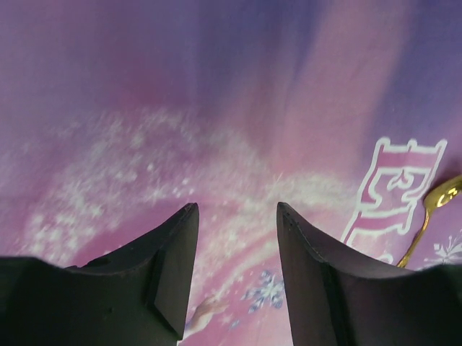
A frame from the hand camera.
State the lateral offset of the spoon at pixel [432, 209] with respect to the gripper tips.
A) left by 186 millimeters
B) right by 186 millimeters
B) right by 186 millimeters
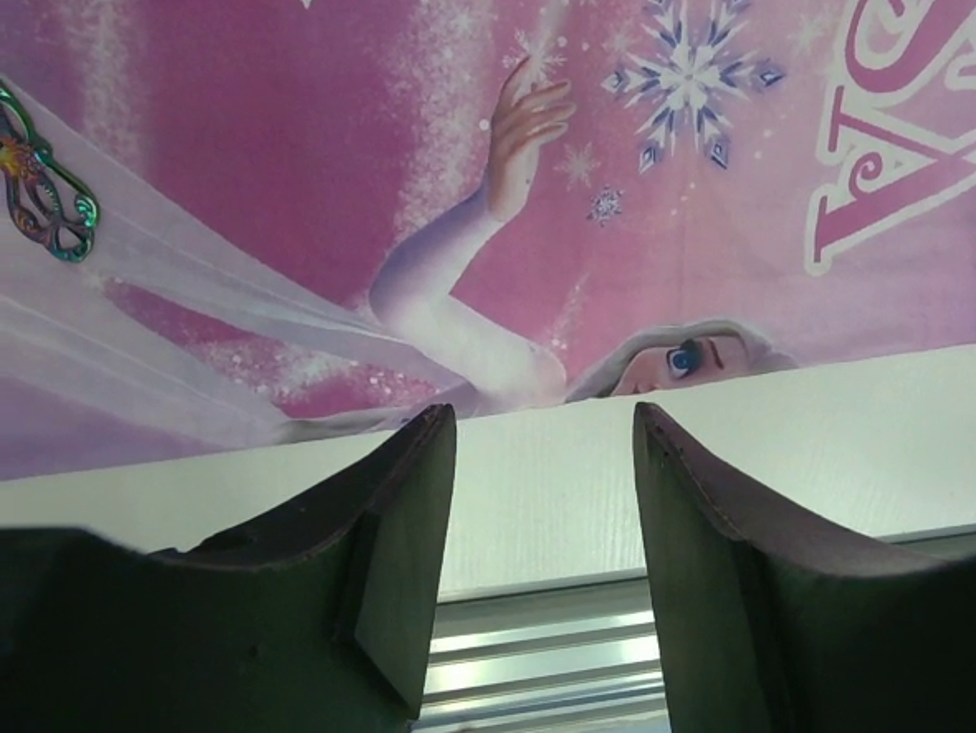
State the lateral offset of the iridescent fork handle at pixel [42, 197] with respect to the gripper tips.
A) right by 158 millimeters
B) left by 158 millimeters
B) left by 158 millimeters
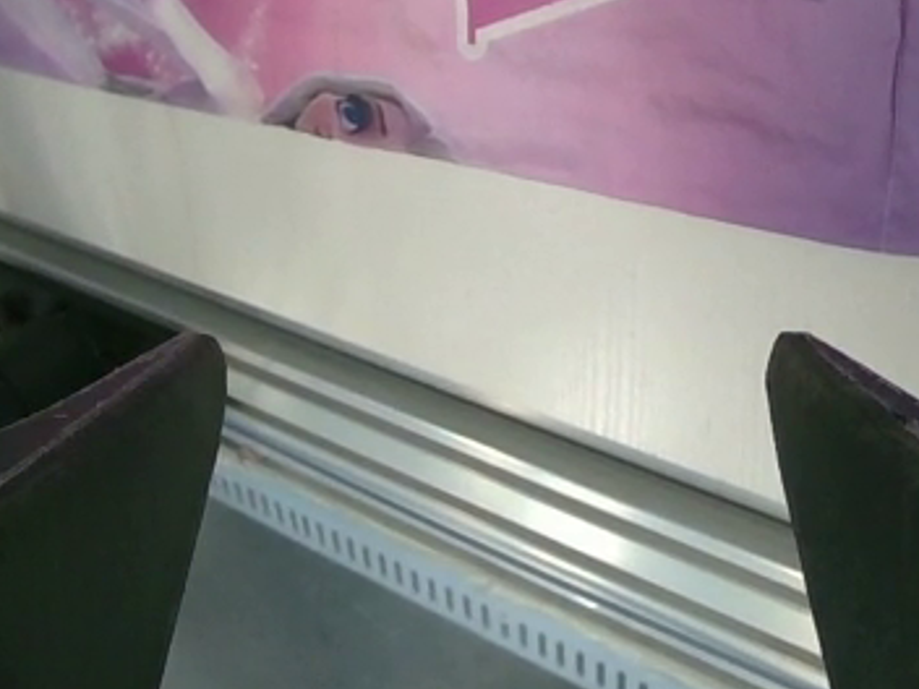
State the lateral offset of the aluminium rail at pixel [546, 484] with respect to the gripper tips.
right by 16 millimeters
